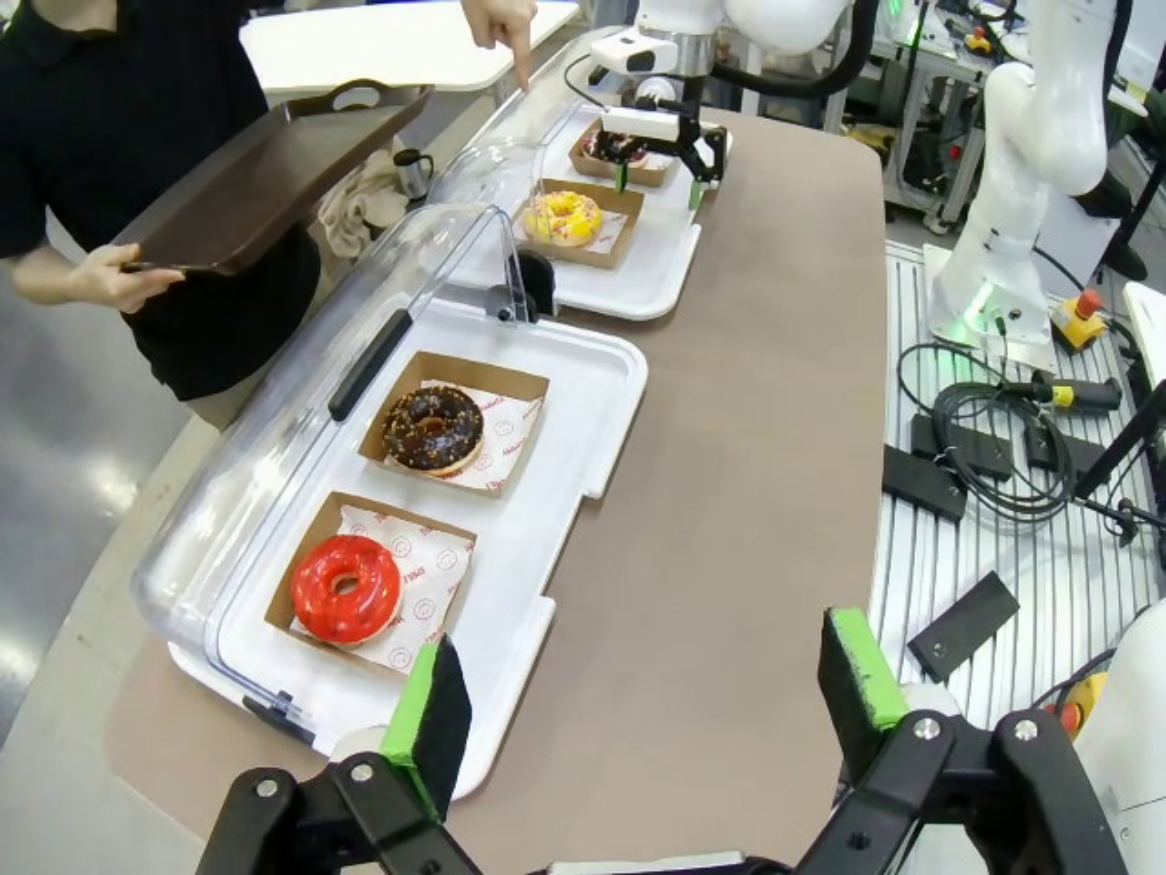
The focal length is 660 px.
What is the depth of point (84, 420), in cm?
179.8
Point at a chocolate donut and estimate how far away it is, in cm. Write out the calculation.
Location: (434, 423)
Endpoints: (385, 431), (481, 431)
Apparent span = 481 - 385 = 96 px
Real span ≈ 9.1 cm
Distance from the camera = focal length × real span / apparent span = 660 × 9.1 / 96 = 62.6 cm
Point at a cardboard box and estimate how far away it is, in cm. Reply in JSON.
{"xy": [427, 369], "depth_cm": 64.0}
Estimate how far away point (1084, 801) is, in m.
0.064
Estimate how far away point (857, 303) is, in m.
0.724
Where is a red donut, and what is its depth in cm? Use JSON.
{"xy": [347, 584], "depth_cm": 51.2}
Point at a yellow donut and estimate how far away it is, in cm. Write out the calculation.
Location: (560, 217)
Endpoints: (526, 214), (600, 222)
Apparent span = √((600 - 526)² + (222 - 214)²) = 74 px
Real span ≈ 9.1 cm
Distance from the camera = focal length × real span / apparent span = 660 × 9.1 / 74 = 81.2 cm
